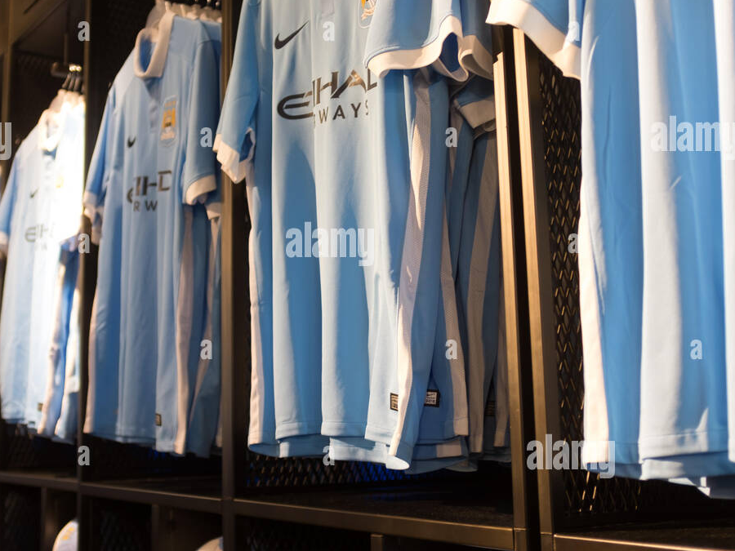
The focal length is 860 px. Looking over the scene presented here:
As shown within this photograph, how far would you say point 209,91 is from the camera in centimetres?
213

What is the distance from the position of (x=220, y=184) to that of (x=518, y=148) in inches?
40.9

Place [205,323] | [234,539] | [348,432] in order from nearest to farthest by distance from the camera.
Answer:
[348,432] → [234,539] → [205,323]

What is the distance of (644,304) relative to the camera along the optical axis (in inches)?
40.5

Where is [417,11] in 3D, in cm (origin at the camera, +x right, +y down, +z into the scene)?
(8, -44, 144)

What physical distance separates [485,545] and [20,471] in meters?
2.28

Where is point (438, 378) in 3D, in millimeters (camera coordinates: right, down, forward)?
(122, 176, 1472)

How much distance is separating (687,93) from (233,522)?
1.24 metres

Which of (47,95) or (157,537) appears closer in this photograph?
(157,537)

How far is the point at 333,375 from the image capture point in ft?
5.03

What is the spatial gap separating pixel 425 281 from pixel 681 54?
55cm

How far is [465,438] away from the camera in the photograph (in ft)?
4.98

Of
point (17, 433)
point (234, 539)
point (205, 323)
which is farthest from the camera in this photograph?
point (17, 433)

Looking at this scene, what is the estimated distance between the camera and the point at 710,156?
3.40 ft

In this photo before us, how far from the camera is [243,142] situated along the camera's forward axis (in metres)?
1.81

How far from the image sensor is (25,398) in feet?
9.40

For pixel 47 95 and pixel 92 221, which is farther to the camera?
pixel 47 95

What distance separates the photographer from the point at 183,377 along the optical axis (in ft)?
6.80

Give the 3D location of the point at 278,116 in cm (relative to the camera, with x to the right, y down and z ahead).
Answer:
(-18, -33, 175)

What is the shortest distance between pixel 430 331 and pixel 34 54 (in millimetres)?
2433

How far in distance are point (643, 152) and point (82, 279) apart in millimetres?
1847

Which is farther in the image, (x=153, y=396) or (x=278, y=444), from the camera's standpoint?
(x=153, y=396)

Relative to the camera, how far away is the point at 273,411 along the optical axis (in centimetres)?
172
